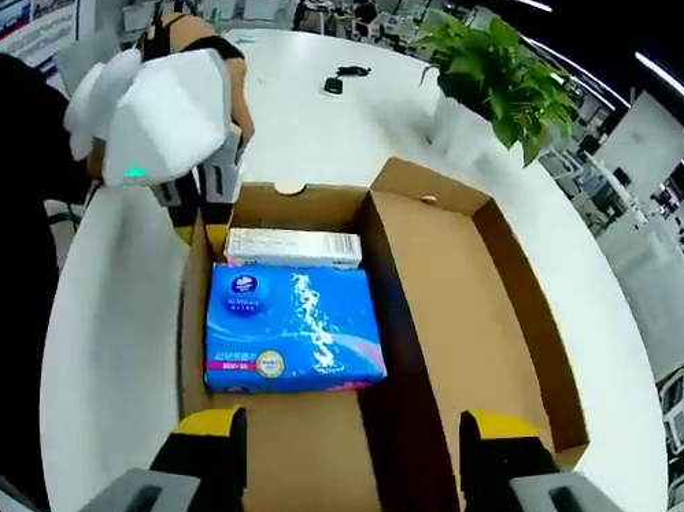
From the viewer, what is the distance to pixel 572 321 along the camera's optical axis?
385 millimetres

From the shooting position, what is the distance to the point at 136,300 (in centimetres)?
23.4

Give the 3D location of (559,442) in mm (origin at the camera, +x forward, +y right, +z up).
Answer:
(172, 213, -173)

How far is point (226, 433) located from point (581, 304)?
0.626 m

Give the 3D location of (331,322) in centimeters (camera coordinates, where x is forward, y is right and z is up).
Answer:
(21.2, -0.8, -5.0)

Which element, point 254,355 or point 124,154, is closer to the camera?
point 124,154

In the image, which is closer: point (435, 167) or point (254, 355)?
point (254, 355)

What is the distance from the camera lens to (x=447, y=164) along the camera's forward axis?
1.800 ft

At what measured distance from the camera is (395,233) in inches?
9.58

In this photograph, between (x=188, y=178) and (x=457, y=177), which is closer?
(x=188, y=178)

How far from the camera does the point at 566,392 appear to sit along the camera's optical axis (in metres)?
0.189

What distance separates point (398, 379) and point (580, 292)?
51.9cm

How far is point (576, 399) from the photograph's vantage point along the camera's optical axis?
7.00 inches

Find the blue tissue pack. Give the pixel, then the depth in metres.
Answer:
[291,330], 0.199 metres

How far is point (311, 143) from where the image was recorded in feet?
1.516

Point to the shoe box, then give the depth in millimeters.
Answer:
(485, 292), 255 millimeters

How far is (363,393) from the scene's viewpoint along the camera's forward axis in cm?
23.9

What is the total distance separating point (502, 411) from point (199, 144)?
276 millimetres

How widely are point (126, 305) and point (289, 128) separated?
396mm
